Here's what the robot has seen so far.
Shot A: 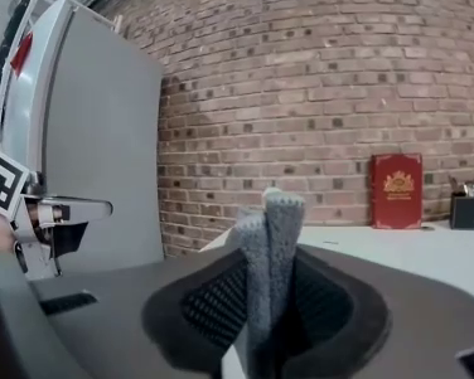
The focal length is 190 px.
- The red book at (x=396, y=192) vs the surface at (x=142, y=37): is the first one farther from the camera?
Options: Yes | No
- No
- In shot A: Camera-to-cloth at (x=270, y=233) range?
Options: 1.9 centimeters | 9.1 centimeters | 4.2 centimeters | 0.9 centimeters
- 9.1 centimeters
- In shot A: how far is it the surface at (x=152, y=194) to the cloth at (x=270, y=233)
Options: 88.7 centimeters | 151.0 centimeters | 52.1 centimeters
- 88.7 centimeters
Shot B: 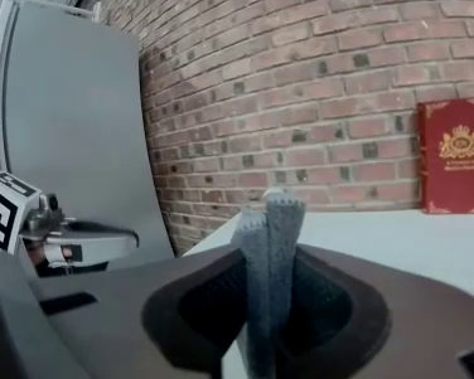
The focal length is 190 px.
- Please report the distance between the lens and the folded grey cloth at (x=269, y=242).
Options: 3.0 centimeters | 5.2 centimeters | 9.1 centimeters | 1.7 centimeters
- 9.1 centimeters
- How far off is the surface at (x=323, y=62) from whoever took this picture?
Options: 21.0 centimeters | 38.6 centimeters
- 38.6 centimeters
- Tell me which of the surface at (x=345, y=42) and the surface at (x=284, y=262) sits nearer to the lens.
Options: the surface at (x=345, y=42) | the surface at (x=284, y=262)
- the surface at (x=284, y=262)
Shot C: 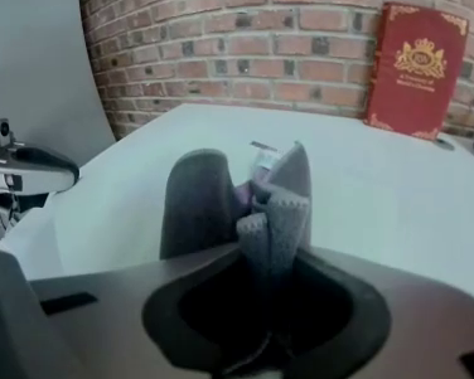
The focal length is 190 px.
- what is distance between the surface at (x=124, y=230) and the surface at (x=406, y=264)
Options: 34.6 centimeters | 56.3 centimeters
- 34.6 centimeters
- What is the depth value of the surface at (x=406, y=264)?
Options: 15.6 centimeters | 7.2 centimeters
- 15.6 centimeters
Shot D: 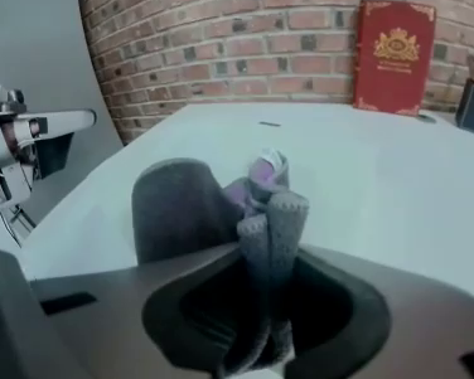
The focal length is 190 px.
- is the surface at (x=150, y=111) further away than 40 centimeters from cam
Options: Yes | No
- Yes
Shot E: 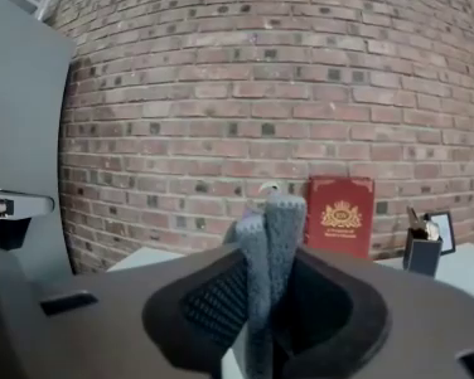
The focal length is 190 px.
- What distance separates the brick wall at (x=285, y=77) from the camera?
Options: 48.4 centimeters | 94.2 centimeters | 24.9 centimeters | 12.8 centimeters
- 48.4 centimeters
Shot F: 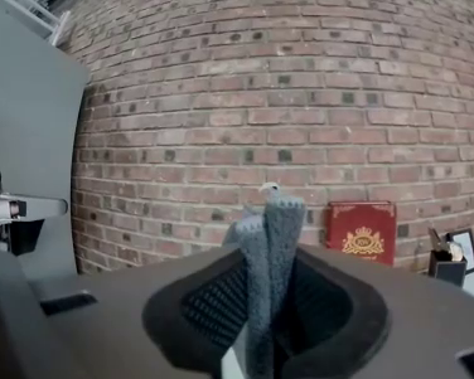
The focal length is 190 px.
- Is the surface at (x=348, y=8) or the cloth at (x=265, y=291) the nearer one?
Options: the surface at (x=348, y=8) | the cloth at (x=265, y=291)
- the cloth at (x=265, y=291)
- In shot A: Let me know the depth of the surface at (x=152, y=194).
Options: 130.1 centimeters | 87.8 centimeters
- 87.8 centimeters
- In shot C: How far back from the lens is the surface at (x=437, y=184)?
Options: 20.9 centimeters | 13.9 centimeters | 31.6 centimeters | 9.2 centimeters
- 20.9 centimeters
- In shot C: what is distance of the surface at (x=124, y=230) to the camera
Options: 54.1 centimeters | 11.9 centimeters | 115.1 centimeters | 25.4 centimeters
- 25.4 centimeters
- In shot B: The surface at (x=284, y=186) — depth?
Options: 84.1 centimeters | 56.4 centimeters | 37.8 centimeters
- 56.4 centimeters
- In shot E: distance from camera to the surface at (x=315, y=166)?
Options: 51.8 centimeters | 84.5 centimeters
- 51.8 centimeters
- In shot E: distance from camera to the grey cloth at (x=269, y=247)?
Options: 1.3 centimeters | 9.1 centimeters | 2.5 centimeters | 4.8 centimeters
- 9.1 centimeters
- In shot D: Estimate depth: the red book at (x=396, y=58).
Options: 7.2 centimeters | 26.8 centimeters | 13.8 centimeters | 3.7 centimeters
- 26.8 centimeters
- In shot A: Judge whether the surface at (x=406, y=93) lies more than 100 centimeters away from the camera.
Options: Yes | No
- No
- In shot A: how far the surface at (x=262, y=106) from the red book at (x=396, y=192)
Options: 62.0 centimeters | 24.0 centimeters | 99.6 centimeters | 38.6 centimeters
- 62.0 centimeters
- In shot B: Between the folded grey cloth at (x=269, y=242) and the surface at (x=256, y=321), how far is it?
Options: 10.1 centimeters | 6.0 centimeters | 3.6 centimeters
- 6.0 centimeters
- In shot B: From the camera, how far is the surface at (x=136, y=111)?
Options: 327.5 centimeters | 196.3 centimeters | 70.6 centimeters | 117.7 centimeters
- 70.6 centimeters
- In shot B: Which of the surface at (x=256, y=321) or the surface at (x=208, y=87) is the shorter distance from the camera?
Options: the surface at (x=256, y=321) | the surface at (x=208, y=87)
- the surface at (x=256, y=321)
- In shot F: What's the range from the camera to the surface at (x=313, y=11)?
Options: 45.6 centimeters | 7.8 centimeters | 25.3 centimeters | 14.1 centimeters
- 45.6 centimeters
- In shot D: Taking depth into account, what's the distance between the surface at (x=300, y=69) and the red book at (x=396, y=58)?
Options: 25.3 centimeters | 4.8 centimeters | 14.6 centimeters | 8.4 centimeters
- 25.3 centimeters
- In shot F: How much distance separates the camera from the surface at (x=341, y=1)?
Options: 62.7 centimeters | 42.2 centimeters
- 42.2 centimeters
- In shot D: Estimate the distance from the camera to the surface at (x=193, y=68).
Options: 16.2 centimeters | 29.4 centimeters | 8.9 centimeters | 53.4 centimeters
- 53.4 centimeters
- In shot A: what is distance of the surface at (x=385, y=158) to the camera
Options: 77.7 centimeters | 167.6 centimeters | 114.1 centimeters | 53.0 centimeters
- 53.0 centimeters
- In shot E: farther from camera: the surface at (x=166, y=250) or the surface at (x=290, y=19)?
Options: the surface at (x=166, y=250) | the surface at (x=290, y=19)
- the surface at (x=166, y=250)
